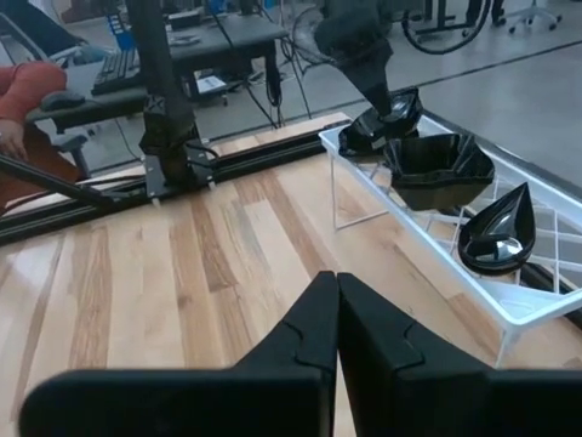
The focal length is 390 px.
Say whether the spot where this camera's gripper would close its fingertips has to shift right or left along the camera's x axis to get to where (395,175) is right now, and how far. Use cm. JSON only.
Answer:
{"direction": "right", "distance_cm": 7.9}

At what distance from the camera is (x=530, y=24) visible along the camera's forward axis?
4.377 m

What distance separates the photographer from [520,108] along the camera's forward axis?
2907 mm

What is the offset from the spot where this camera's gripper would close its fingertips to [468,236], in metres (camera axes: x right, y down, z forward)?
(0.117, -0.006, 0.176)

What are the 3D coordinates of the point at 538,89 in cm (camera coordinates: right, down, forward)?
(201.0, -104.6, 312.9)

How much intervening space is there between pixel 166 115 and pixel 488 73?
3.660 meters

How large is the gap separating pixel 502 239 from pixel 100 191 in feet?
2.237

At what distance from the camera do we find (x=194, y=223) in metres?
0.643

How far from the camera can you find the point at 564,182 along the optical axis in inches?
84.65

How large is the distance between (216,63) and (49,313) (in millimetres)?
946

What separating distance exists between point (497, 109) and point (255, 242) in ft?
9.814

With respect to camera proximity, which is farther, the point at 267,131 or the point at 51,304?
the point at 267,131

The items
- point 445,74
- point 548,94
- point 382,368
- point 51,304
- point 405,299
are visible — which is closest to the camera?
point 382,368

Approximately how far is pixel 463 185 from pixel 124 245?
509mm

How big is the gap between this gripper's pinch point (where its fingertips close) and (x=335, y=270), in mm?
404

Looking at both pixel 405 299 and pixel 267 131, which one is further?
pixel 267 131

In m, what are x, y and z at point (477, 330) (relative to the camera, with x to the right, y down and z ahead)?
(0.195, 0.118, 0.406)

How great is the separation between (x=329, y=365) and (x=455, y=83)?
3870 millimetres

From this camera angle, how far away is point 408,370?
5.7 centimetres

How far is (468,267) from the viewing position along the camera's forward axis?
280 millimetres

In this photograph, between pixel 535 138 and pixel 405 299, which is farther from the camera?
pixel 535 138

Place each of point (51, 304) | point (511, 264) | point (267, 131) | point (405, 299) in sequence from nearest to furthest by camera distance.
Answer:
point (511, 264), point (405, 299), point (51, 304), point (267, 131)

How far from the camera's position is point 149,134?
2.204 ft

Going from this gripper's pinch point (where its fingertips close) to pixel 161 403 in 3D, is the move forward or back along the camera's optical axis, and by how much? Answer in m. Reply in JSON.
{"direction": "back", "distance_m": 0.073}

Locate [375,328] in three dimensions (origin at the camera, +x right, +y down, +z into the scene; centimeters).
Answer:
(1.5, 2.0, 7.1)

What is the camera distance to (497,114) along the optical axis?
289.5 centimetres

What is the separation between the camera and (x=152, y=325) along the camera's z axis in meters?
0.478
